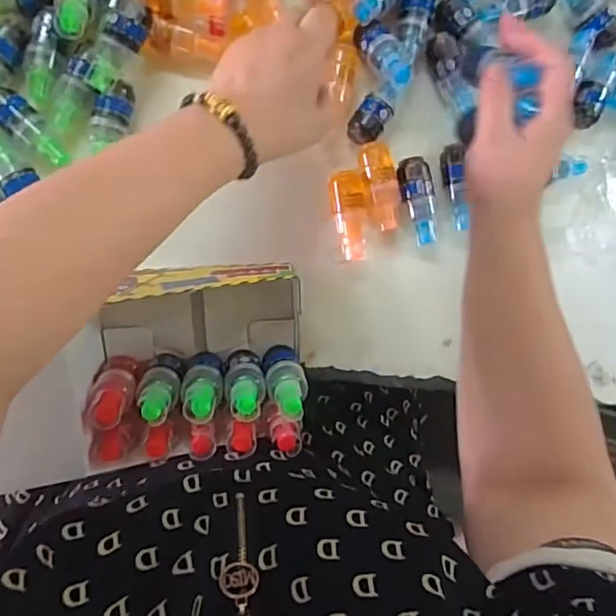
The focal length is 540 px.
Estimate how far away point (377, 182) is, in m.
0.473
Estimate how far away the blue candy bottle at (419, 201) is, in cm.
49.1
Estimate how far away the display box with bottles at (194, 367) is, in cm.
42.9
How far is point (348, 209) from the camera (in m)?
0.470
